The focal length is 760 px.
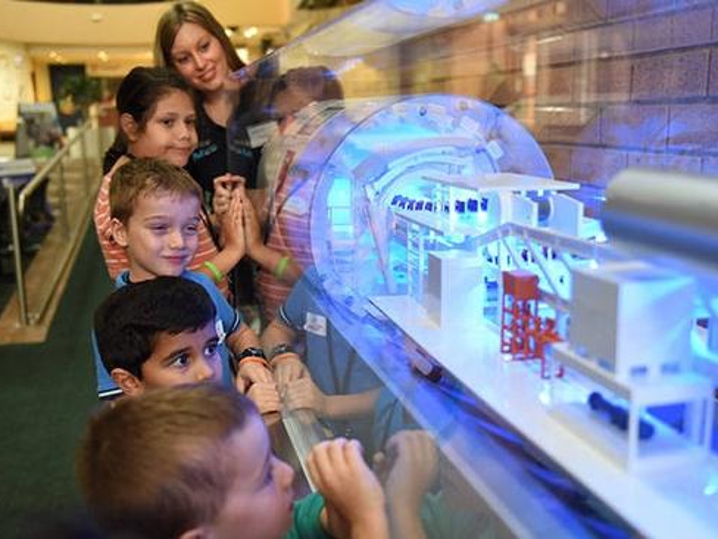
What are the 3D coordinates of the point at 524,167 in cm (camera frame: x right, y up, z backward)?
(32, 20, -148)

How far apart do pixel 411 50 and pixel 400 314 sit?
1.05 m

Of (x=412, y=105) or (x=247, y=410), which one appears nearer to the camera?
(x=247, y=410)

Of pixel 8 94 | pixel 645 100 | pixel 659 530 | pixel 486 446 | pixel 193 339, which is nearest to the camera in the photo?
pixel 659 530

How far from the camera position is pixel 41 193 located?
7325 mm

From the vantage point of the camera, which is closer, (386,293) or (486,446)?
(486,446)

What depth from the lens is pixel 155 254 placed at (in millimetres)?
1623

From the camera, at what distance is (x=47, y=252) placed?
691 centimetres

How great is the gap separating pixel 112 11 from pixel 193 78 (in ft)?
61.9

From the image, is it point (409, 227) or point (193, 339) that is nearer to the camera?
point (409, 227)

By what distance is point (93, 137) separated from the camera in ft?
37.7

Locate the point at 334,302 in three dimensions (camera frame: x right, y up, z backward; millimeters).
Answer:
(-48, -65, -1494)

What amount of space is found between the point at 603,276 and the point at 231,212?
54.1 inches

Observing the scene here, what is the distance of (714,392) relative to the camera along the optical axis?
2.11 feet

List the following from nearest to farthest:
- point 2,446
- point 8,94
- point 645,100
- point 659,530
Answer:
point 659,530 < point 645,100 < point 2,446 < point 8,94

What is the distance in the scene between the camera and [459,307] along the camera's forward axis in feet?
3.38

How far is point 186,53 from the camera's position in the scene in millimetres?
2113

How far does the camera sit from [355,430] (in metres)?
1.13

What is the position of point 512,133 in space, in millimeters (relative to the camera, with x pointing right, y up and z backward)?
(321, 284, -1581)

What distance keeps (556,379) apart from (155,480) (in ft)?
1.46

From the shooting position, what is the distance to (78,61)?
23.5 meters

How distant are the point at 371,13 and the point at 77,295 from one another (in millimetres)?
5248

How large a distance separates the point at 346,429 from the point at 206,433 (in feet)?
1.17
